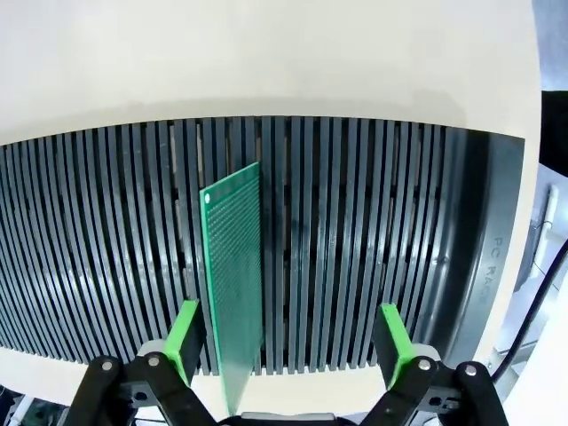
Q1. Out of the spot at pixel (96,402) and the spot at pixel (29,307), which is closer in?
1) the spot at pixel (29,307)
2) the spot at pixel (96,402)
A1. 2

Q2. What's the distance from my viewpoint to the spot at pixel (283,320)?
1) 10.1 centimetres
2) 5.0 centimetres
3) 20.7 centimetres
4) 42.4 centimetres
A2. 3

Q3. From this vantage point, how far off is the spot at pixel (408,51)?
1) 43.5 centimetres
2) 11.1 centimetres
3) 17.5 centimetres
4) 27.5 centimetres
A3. 3

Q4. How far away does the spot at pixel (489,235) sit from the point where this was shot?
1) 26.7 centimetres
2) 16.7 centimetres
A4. 2

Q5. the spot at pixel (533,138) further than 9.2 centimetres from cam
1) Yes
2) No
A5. 1

